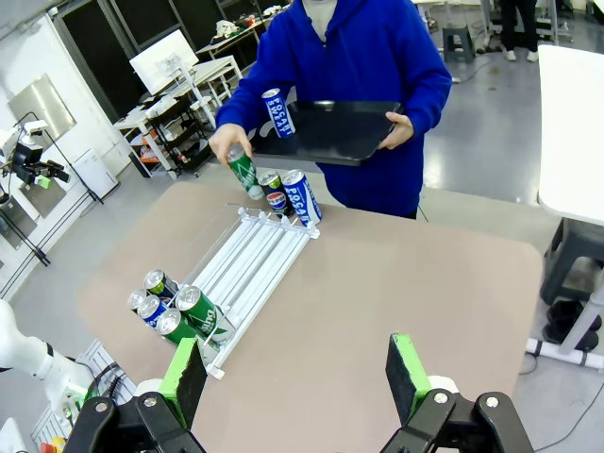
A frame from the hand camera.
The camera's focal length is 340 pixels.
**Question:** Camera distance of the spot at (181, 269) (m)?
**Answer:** 0.853 metres.

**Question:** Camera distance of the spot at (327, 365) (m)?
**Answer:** 0.549 metres.

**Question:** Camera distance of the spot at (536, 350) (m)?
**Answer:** 1.136 metres.

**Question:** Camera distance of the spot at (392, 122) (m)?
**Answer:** 0.691 metres.

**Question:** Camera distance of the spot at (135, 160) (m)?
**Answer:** 3.675 metres.

